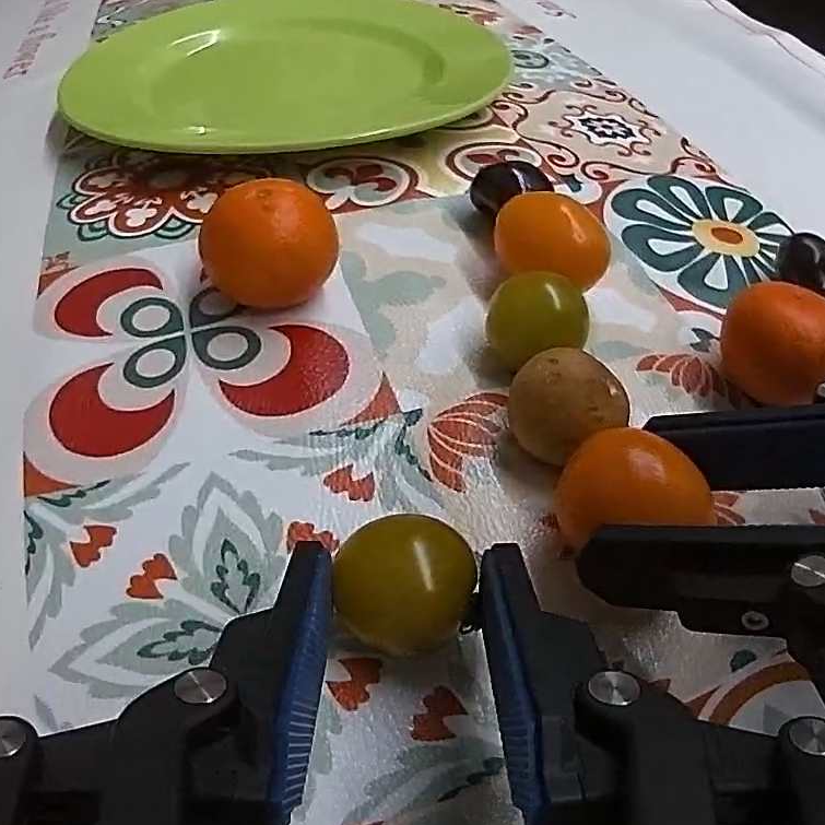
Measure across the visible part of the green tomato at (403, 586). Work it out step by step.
True size ≈ 2.5 cm
Edges: (403, 515), (403, 655)
Size in the image = 655 - 515 = 140 px
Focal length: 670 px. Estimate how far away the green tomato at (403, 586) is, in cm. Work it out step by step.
Distance = focal length × true size / size in the image = 670 × 2.5 / 140 = 12.0 cm
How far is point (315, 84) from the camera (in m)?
0.291
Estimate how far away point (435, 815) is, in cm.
10.5
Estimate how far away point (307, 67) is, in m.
0.305
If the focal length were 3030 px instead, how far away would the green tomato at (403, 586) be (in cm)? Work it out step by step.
Distance = focal length × true size / size in the image = 3030 × 2.5 / 140 = 54.1 cm
